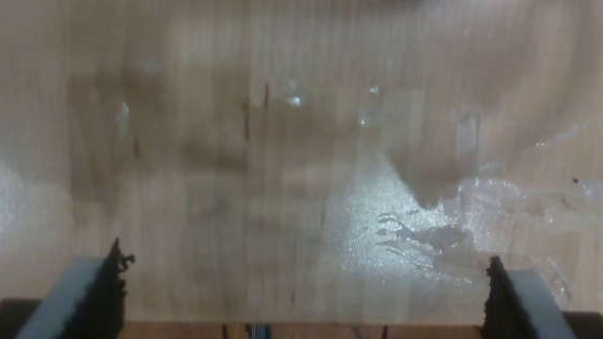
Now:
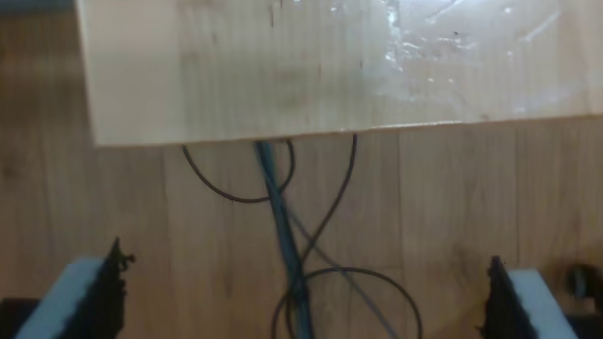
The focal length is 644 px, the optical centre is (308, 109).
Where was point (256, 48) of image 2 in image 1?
[213, 173]
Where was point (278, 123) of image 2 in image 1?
[240, 301]
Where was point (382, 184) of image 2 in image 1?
hidden
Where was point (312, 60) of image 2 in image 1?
[311, 203]
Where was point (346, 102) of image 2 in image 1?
[363, 276]
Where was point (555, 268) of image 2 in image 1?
hidden
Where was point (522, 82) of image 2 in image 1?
out of view
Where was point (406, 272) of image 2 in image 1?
hidden
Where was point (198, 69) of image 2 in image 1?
[103, 201]
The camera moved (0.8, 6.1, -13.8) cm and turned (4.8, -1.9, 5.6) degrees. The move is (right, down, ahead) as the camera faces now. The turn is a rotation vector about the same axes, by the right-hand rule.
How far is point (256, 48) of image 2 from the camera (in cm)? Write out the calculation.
Same point in image 1: (213, 173)
Lens distortion: small
Corrected for the turn = (213, 173) rotated by (-4.8, 1.9, -5.6) degrees = (243, 236)
Disparity in y = 236 - 48 = 188 px
Pixels from centre = 236 - 109 = 127 px
Depth = (focal length * move down - pixels from centre * move ahead) / disparity = (644 * 6.1 - 127 * (-13.8)) / 188 = (3928.4 - (-1752.6)) / 188 = 5681 / 188 = 30.2 cm
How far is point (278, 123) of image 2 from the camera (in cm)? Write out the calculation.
Same point in image 1: (240, 301)
Lens distortion: small
Corrected for the turn = (240, 301) rotated by (-4.8, 1.9, -5.6) degrees = (282, 366)
Disparity in y = 366 - 123 = 243 px
Pixels from centre = 366 - 109 = 257 px
Depth = (focal length * move down - pixels from centre * move ahead) / disparity = (644 * 6.1 - 257 * (-13.8)) / 243 = (3928.4 - (-3546.6)) / 243 = 7475 / 243 = 30.8 cm
